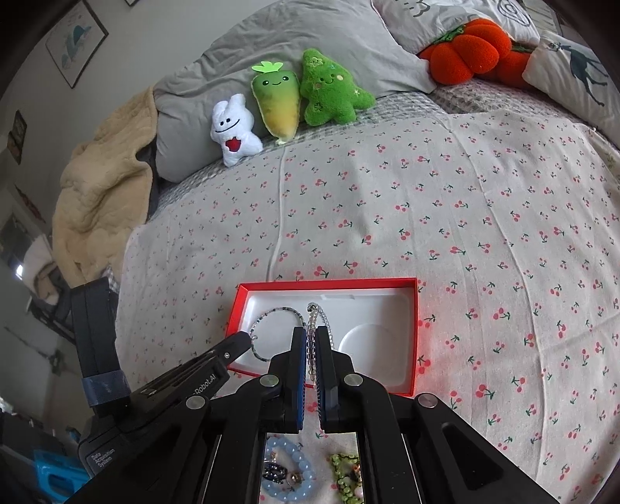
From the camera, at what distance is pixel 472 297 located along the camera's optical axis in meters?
0.192

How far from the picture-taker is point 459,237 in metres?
0.232

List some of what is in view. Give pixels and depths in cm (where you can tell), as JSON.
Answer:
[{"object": "clear beaded bracelet", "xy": [323, 316]}, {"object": "orange pumpkin", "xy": [465, 50]}, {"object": "green bracelet", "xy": [345, 465]}, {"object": "beige blanket", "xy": [100, 186]}, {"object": "green tree", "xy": [329, 93], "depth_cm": 39.9}, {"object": "carrot", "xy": [277, 100], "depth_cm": 42.6}]

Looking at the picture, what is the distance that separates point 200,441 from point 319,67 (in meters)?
0.587

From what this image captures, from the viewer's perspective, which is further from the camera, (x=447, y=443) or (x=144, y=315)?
(x=144, y=315)

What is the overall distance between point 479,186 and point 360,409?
0.317 meters

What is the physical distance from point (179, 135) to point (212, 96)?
155mm

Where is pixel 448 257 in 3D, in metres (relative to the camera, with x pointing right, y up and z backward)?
(0.145, 0.016, -0.222)

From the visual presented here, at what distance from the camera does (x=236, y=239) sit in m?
0.376

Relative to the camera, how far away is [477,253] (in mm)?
212

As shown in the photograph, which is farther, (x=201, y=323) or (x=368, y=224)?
(x=201, y=323)

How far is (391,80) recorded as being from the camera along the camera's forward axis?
0.436 metres

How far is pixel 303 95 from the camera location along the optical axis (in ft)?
1.432

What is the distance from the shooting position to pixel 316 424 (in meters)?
0.191

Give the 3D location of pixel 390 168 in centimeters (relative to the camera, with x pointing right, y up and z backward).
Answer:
(11.0, 14.6, -29.9)

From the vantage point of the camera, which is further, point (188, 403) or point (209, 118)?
point (209, 118)

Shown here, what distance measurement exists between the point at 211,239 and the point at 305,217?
18.3 cm

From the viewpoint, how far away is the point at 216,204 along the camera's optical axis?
415 mm
